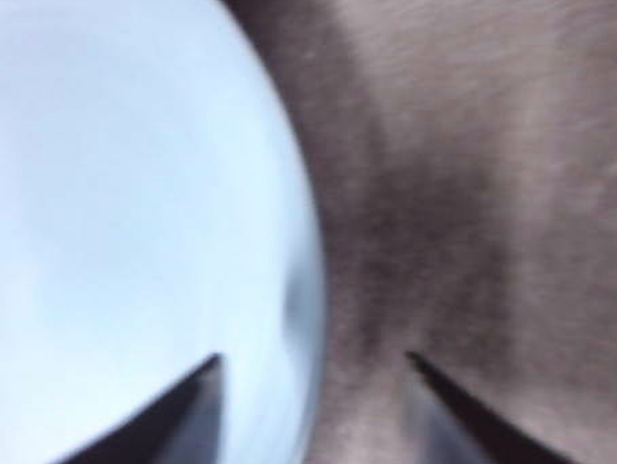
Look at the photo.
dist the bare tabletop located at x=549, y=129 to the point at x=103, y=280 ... 124 mm
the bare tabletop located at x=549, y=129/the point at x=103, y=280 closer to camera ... The bare tabletop located at x=549, y=129
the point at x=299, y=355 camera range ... 152 mm
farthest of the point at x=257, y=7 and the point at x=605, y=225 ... The point at x=257, y=7
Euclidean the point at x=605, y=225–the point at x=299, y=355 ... 76 mm
